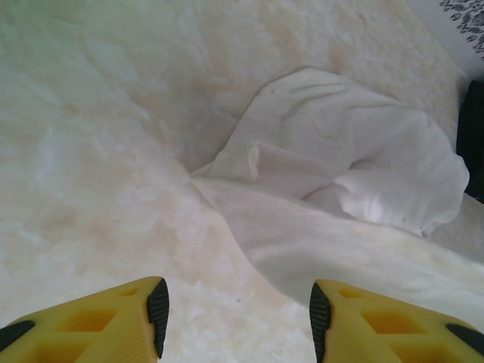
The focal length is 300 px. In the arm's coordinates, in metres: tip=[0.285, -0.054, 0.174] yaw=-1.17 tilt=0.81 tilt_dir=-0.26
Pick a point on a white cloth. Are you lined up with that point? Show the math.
White cloth: pixel (325, 158)
Spot straight below the gripper: (124, 254)
Error right in the picture ≈ 0.209 m
Error up in the picture ≈ 0.101 m
Picture right, in the arm's axes = (cos(yaw), sin(yaw)) = (cos(-1.17), sin(-1.17)) = (0.390, -0.921)
Picture up, in the arm's axes = (-sin(yaw), cos(yaw)) = (0.921, 0.390)
Move = error right · picture right + error up · picture up = 0.209 · (0.390, -0.921) + 0.101 · (0.921, 0.390) = (0.175, -0.153) m
Goal = tip + move = (0.285, -0.054) + (0.175, -0.153) = (0.460, -0.207) m
Distance to move = √(0.175² + (-0.153)²) = 0.232 m
Lined up (within 0.02 m)? 0.232 ≥ 0.02, so no
